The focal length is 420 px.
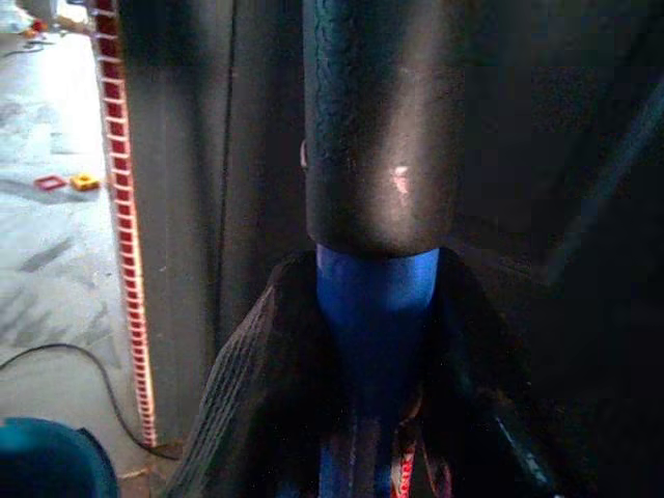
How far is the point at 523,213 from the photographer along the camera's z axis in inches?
14.60

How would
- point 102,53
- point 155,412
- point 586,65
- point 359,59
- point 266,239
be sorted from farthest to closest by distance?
1. point 155,412
2. point 266,239
3. point 102,53
4. point 586,65
5. point 359,59

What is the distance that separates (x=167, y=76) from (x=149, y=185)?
12.2cm

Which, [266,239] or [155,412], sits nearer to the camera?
[266,239]

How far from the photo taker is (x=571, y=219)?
35.9 centimetres

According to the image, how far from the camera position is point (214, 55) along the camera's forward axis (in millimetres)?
399

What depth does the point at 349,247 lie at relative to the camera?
6.2 centimetres

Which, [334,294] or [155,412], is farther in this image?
[155,412]

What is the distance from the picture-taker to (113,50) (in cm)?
37.9

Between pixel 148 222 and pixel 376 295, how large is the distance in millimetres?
487

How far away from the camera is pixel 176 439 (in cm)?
79.6

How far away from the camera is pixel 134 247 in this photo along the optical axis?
1.677 ft

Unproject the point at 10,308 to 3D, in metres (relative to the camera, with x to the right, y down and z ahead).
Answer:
(-0.758, 0.152, 0.984)

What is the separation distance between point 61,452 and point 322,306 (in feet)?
2.218

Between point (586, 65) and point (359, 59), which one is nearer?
point (359, 59)

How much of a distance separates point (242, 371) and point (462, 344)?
0.032 metres

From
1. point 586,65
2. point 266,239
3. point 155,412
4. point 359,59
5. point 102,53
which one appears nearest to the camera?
point 359,59

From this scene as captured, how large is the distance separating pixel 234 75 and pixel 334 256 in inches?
15.19

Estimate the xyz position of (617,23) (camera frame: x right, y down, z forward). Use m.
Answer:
(0.190, -0.148, 0.285)

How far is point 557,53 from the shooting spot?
0.305 meters

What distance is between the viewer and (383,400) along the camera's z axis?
0.072 m

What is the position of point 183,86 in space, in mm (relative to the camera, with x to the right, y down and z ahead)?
(-148, -154, 411)
